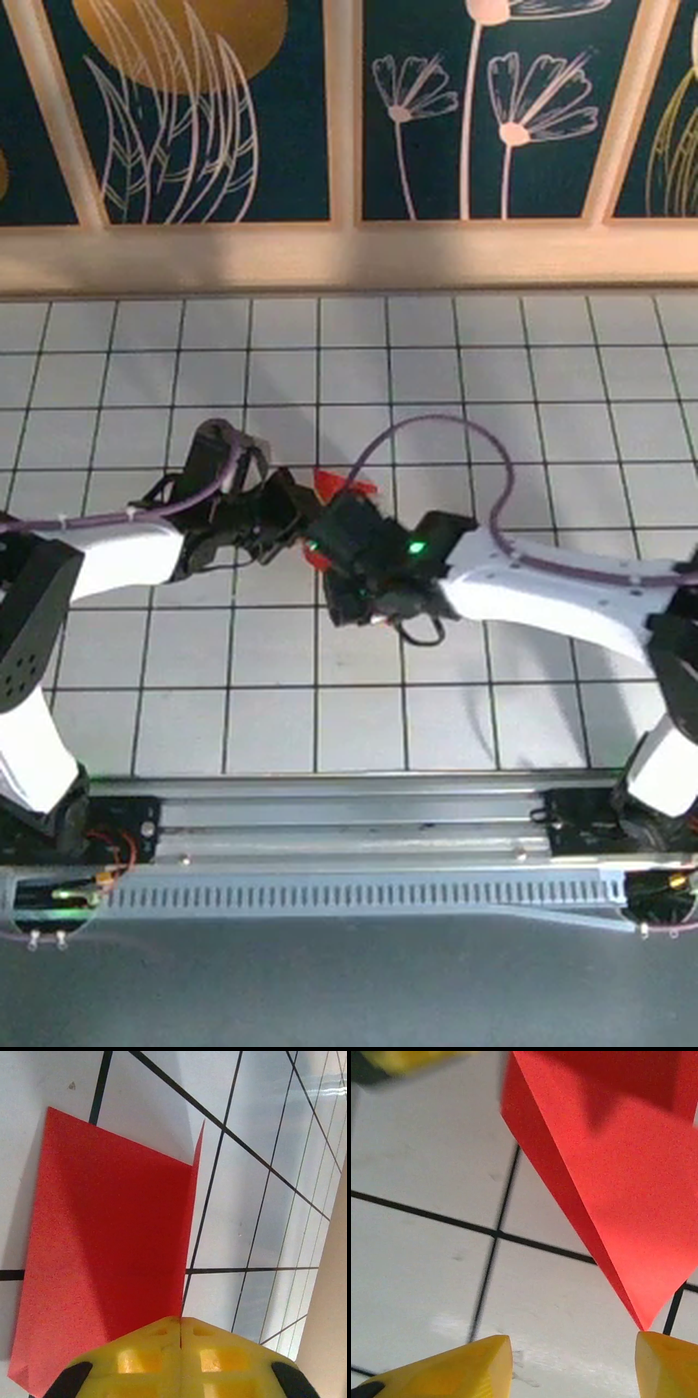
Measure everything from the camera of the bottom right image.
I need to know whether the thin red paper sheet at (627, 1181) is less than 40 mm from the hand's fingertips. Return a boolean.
false
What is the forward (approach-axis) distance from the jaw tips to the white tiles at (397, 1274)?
3 in
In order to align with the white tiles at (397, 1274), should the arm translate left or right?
left
